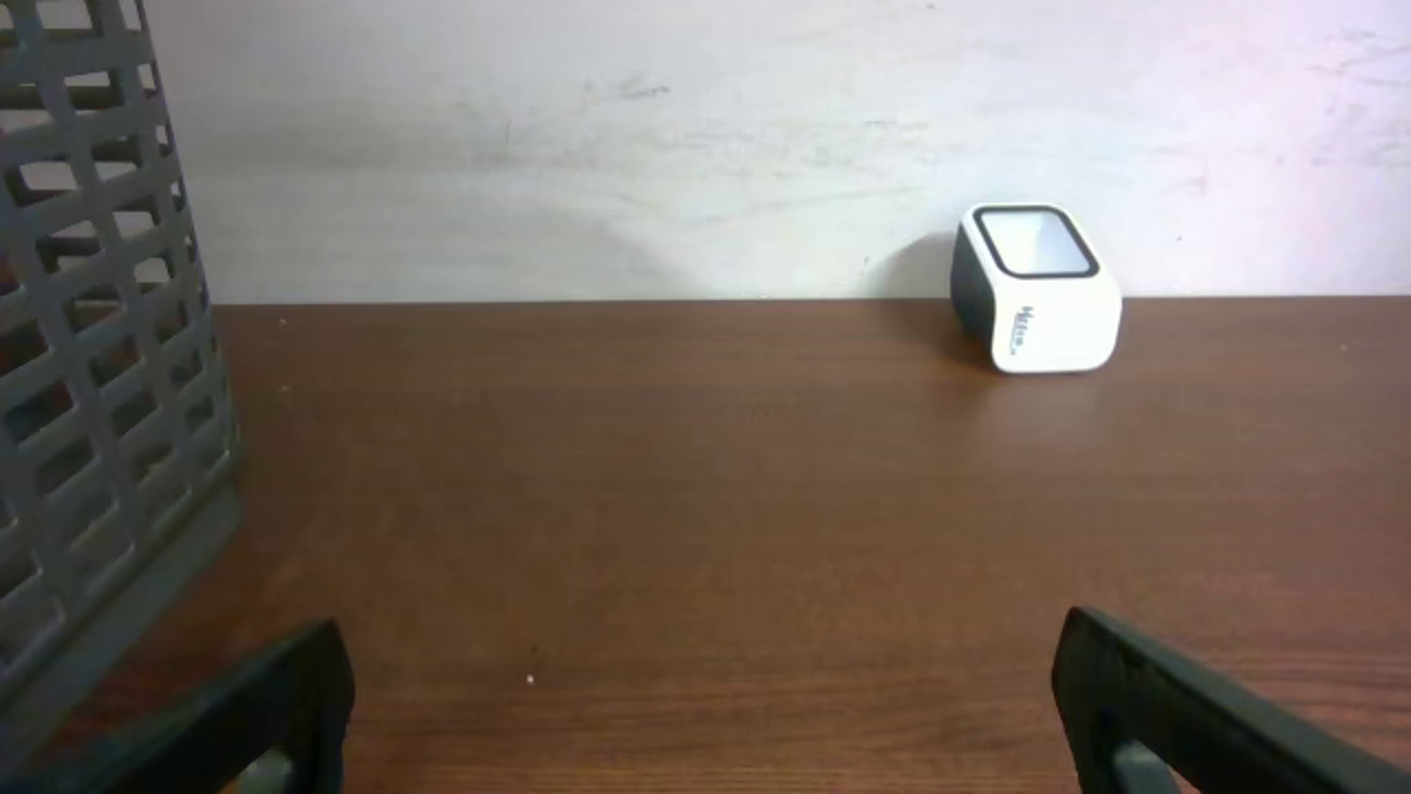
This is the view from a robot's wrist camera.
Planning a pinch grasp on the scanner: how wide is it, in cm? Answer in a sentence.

It's about 11.9 centimetres across.

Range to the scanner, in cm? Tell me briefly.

48.6 centimetres, roughly.

